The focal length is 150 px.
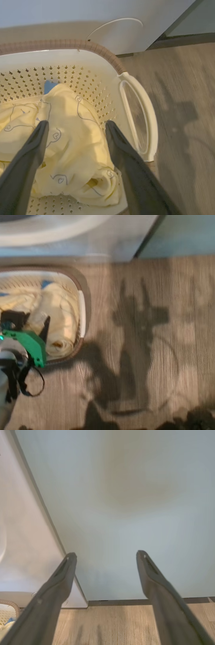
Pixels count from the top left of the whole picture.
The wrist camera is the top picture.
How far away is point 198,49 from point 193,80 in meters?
0.122

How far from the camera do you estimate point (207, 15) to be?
30.3 cm

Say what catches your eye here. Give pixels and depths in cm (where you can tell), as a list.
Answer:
- cream perforated brown-rimmed basket (7, 49): 17.5 cm
- pale yellow line-printed clothes (70, 146)

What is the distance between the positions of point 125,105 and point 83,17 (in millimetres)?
140

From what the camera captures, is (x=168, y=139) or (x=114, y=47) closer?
(x=114, y=47)

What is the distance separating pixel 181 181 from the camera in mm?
386

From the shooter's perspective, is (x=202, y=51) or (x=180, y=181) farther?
(x=202, y=51)

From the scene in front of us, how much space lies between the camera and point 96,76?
0.208 m

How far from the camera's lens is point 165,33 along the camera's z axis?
33.0 centimetres

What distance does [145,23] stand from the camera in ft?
0.883

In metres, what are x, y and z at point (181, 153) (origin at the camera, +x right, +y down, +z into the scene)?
(0.182, 0.115, 0.403)

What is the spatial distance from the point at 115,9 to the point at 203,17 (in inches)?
7.85

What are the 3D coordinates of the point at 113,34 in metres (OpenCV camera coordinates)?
(0.010, -0.134, 0.272)

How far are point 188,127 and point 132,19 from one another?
32.0 cm

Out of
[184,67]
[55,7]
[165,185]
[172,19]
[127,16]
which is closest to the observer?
[55,7]

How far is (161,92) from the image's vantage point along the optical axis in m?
0.424

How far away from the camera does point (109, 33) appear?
0.266 m

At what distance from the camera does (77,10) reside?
18.7 cm
